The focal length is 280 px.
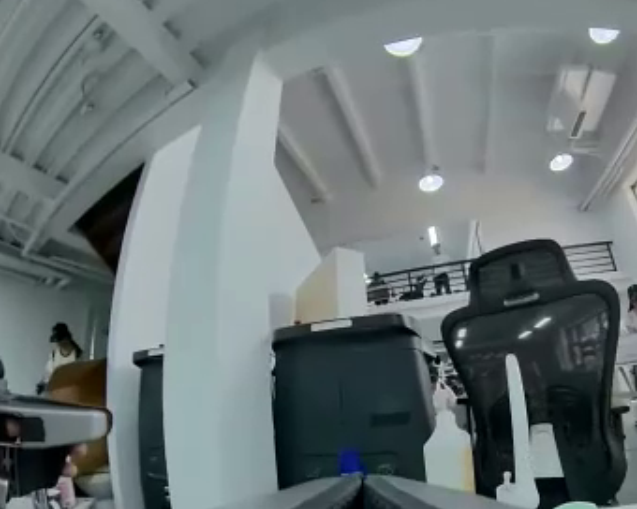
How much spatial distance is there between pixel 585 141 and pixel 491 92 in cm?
240.6

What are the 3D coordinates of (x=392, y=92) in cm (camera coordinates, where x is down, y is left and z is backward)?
(-333.6, -137.1, -553.8)

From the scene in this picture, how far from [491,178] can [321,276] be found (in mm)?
6582

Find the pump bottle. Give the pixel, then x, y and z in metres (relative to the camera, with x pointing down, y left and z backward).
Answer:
(454, 440), at (0.308, -0.228, -0.371)

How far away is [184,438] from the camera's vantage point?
0.613m

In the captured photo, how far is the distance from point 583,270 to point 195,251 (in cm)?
786.5

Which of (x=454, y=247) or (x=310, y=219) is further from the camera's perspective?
(x=310, y=219)

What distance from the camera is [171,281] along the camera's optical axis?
85.0 cm

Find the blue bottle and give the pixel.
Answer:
(349,461)

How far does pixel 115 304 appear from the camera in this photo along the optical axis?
141.5 cm

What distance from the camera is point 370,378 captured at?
789mm

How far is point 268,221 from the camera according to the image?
1.096 m

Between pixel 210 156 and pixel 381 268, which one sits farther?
pixel 381 268

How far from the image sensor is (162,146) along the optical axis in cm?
186.4

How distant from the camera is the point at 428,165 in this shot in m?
6.900

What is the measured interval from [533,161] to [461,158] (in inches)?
73.13

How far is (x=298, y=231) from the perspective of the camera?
148.31 inches

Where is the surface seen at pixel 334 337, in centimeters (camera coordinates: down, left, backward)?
(26.0, -4.7, -86.5)

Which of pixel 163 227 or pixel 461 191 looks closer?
pixel 163 227
